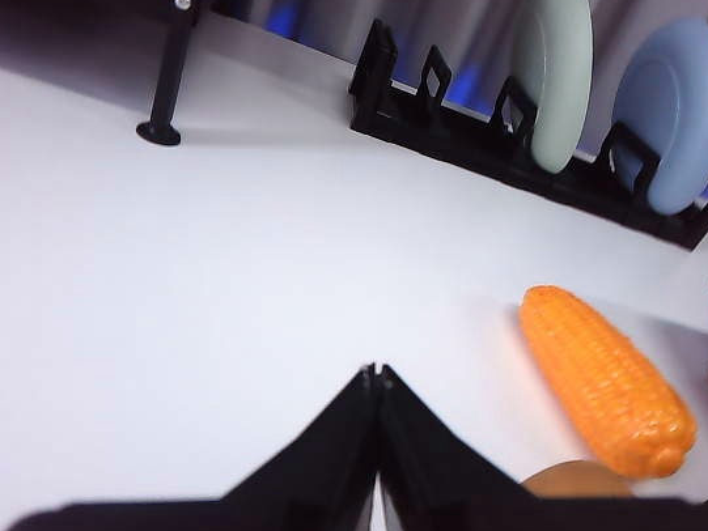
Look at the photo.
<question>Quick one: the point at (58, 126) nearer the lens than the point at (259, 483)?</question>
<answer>Nope</answer>
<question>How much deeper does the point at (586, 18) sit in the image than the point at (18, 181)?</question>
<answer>The point at (586, 18) is 0.177 m farther back.</answer>
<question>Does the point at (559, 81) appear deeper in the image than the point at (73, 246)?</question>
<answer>Yep</answer>
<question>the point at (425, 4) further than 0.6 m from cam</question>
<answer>Yep</answer>
